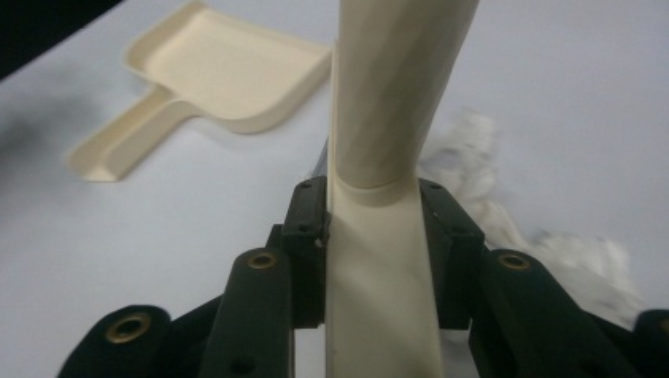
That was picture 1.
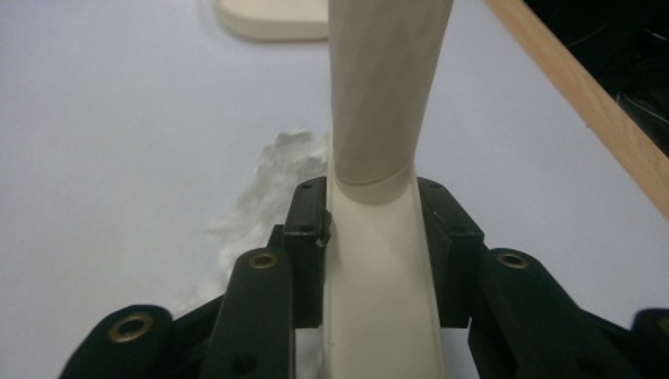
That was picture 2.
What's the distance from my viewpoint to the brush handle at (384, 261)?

8.3 centimeters

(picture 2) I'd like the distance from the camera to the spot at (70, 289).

13.9 centimeters

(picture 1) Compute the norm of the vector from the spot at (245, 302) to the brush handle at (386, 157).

4.5 centimeters

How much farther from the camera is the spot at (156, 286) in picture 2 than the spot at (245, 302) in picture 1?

8.5 centimeters

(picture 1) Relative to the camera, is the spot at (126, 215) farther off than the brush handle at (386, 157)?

yes

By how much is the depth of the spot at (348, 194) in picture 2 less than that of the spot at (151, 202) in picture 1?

12.4 centimeters

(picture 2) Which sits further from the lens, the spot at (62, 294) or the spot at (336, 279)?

the spot at (62, 294)

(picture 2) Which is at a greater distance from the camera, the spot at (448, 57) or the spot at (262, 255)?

the spot at (448, 57)

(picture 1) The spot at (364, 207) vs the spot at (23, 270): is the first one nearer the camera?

yes

